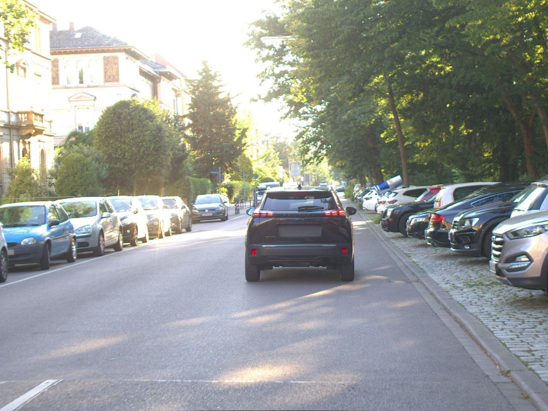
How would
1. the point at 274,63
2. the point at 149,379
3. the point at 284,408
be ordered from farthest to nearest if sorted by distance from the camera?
the point at 274,63 > the point at 149,379 > the point at 284,408

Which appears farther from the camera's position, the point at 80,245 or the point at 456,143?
the point at 456,143

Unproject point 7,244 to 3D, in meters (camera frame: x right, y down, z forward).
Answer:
(-4.65, 0.68, 20.48)

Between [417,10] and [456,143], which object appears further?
[456,143]

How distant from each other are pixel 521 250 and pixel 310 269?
5.30m

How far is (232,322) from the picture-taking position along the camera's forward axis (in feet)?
45.0

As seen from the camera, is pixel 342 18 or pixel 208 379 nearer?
pixel 208 379

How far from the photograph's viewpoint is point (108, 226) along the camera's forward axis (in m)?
28.6

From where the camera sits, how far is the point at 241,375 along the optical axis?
966 centimetres

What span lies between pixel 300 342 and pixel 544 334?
2437 millimetres

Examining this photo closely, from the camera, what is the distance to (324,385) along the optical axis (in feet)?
30.2

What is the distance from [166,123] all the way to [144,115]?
4.07 ft

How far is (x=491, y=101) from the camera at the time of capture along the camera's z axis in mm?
44703

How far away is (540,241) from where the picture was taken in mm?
13492

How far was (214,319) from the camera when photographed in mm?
14087

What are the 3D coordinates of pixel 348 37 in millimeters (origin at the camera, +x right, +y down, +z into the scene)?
(2487, -5602, 39349)

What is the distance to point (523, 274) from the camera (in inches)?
535

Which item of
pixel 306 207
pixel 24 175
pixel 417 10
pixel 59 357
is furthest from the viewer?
pixel 24 175

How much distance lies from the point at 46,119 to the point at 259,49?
15380 mm

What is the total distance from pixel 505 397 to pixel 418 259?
16.0 metres

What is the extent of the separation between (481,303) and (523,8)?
47.2ft

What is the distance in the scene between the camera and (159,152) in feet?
207

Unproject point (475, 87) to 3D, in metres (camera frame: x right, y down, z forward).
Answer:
(8.24, -4.80, 47.98)
